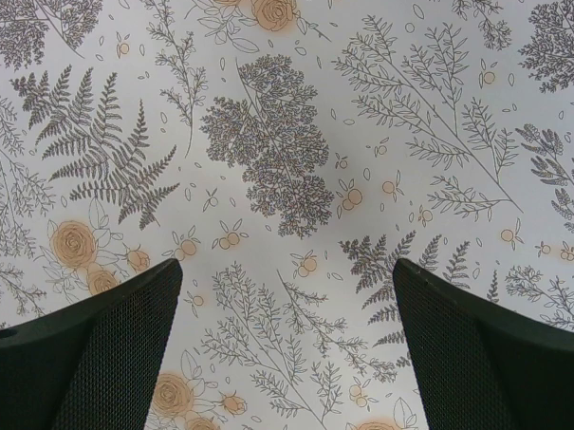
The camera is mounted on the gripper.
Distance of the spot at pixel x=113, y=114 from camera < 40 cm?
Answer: yep
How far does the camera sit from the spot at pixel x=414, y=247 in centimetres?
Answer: 26.6 cm
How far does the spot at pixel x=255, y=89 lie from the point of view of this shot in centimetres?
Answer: 26.8 cm
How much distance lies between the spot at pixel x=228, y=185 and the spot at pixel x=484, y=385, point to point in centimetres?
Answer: 22.6 cm
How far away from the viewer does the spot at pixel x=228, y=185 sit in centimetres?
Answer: 27.9 cm
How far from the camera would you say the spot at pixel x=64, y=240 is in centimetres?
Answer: 30.4 cm
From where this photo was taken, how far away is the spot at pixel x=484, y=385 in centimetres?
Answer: 7.9 cm
